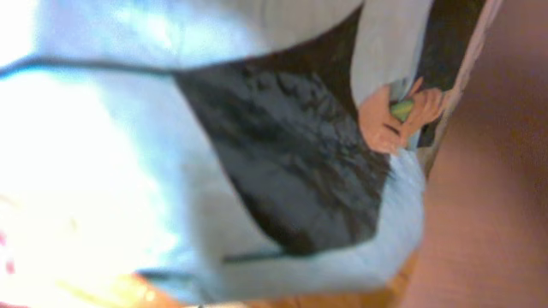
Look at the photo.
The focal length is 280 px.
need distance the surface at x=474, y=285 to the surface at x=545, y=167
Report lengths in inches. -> about 3.4 inches
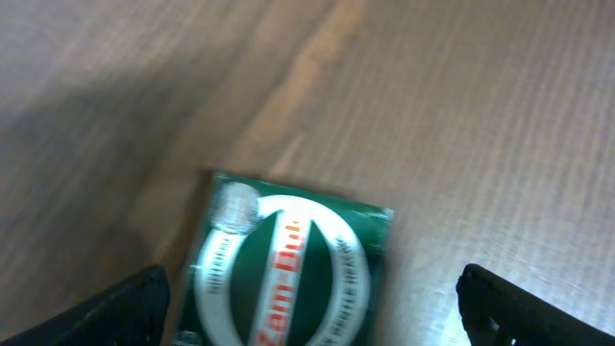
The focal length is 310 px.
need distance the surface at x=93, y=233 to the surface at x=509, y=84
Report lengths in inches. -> about 7.9 inches
